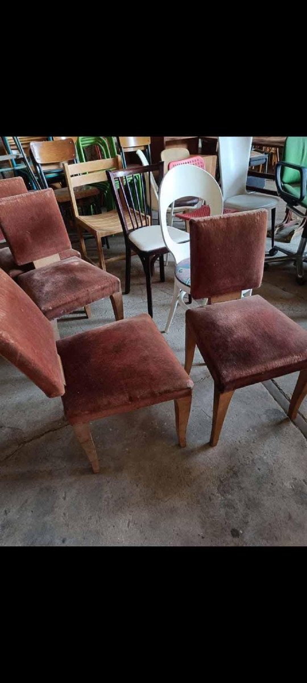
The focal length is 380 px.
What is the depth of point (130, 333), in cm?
157.8
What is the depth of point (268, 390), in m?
1.941
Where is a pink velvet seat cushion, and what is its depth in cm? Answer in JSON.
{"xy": [119, 369], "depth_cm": 144.9}
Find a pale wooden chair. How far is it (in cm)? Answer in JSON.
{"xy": [95, 221], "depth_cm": 283.6}
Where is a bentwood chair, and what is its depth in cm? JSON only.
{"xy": [166, 199], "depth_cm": 200.6}
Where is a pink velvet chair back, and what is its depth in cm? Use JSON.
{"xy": [227, 252], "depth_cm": 162.0}
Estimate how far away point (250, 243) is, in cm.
162.8
